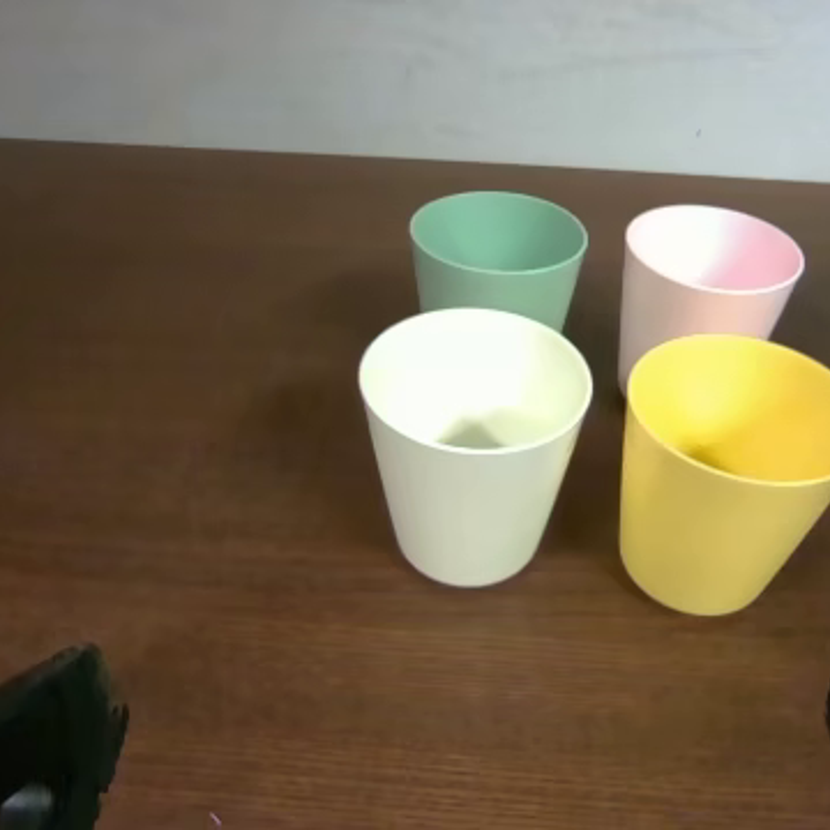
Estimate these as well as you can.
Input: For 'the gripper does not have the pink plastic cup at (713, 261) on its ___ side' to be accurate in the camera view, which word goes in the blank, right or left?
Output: Left
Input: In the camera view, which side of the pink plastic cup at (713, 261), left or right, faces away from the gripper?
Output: Right
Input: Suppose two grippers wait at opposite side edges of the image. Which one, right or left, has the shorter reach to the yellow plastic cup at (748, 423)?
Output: Right
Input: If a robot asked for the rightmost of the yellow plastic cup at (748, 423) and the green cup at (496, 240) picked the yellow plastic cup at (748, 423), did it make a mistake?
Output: No
